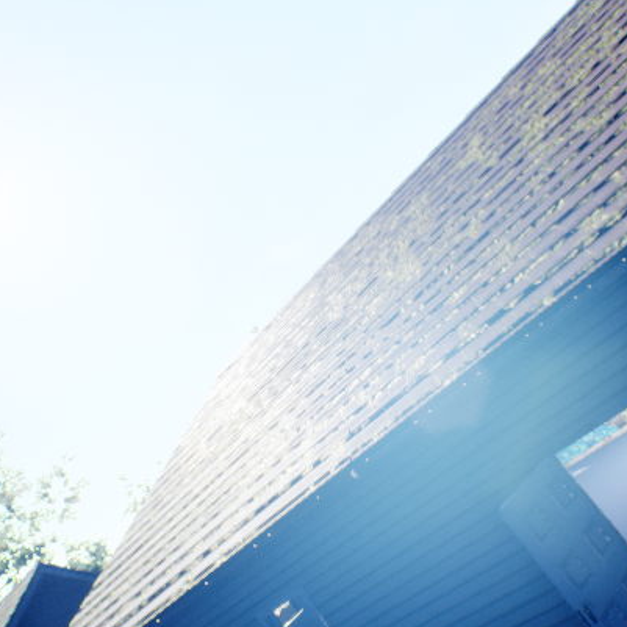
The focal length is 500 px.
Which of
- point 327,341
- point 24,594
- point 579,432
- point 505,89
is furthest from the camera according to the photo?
point 24,594

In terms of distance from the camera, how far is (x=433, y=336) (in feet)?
21.0

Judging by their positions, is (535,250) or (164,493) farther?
(164,493)

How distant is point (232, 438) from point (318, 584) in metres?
3.98

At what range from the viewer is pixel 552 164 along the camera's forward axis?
21.9 ft

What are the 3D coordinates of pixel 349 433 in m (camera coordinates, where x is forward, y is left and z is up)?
(6.59, -0.50, -1.63)

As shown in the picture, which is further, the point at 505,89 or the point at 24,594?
the point at 24,594

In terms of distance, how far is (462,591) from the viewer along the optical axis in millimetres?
5729

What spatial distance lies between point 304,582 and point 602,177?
6465 mm

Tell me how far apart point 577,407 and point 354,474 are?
104 inches

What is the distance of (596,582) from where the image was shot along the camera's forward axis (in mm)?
4438

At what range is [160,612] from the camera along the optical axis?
7905 millimetres

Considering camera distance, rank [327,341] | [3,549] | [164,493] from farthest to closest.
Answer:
1. [3,549]
2. [164,493]
3. [327,341]

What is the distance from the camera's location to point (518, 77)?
972 centimetres

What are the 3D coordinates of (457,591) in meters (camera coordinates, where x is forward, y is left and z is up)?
(5.76, -1.75, -3.38)

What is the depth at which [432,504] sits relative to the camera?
5.91 m

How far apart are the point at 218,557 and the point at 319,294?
586 cm

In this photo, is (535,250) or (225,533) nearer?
(535,250)

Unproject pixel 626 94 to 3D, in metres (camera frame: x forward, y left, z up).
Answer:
(6.31, -3.98, 2.75)

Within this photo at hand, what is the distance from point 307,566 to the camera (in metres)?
6.82

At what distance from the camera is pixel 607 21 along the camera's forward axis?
8084mm

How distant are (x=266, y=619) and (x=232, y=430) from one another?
3960 mm

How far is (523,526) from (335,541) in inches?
114
